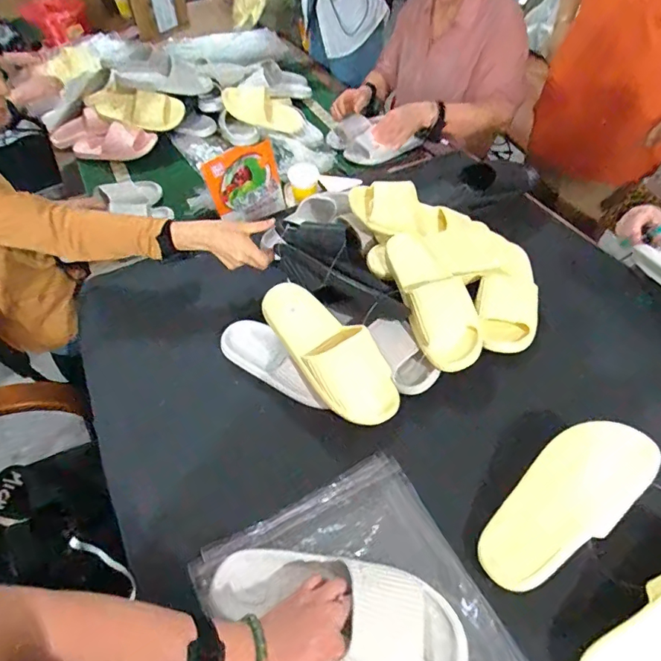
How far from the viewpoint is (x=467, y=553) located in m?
0.579

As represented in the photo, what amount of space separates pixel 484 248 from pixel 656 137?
0.586 meters

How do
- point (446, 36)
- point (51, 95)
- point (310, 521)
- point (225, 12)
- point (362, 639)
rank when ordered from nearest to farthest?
point (362, 639), point (310, 521), point (446, 36), point (51, 95), point (225, 12)

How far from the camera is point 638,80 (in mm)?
1080

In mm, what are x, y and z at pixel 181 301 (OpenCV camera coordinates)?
(-300, -59, 946)

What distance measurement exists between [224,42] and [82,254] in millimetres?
1159

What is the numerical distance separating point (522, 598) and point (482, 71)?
121.5 centimetres

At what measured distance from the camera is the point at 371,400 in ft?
2.296

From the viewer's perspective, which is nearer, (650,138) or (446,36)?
(650,138)

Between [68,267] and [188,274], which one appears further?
[68,267]

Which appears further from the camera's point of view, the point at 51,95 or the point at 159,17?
the point at 159,17

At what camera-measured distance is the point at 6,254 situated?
1.003m

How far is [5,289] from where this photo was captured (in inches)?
43.02

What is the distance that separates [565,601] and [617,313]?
1.426 ft

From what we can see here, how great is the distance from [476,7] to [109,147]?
3.570 ft

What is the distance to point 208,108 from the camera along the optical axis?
55.50 inches

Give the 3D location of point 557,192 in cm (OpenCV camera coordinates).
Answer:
(61.6, -37.4, 126.6)

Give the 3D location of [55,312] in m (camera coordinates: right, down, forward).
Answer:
(-0.682, -0.045, 1.160)

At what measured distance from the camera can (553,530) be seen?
1.808 feet

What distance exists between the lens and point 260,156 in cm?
102.7

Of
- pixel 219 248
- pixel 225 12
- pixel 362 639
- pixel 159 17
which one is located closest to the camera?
pixel 362 639

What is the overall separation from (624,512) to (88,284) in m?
0.997

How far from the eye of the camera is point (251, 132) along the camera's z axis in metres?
1.381
